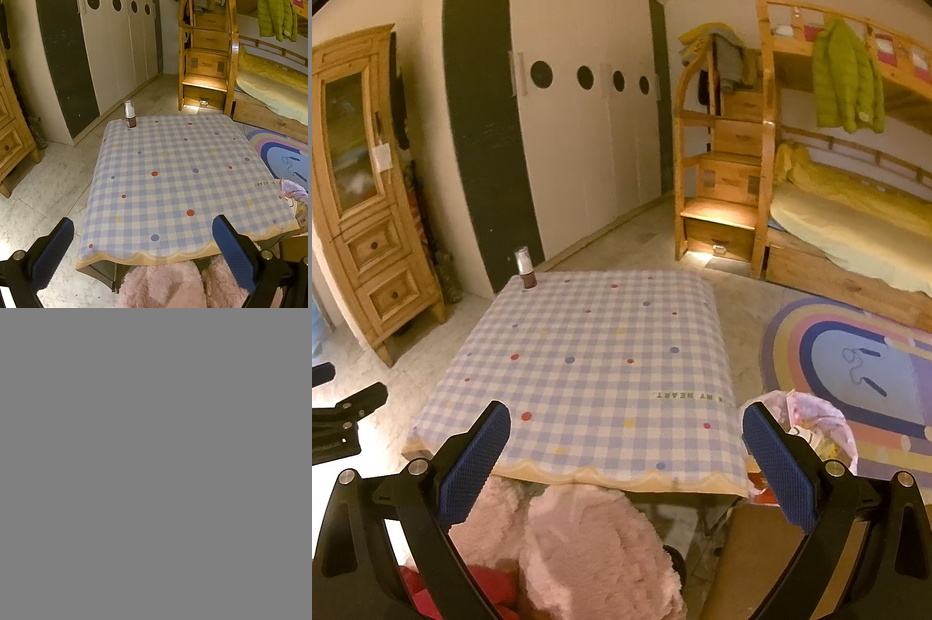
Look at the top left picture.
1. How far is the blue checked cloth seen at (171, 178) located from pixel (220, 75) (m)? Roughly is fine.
1.59 meters
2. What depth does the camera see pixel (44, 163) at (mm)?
1106 millimeters
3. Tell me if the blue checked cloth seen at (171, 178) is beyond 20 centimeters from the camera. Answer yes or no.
yes
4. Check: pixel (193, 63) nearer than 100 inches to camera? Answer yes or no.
yes
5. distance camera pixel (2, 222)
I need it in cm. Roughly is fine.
70 centimeters
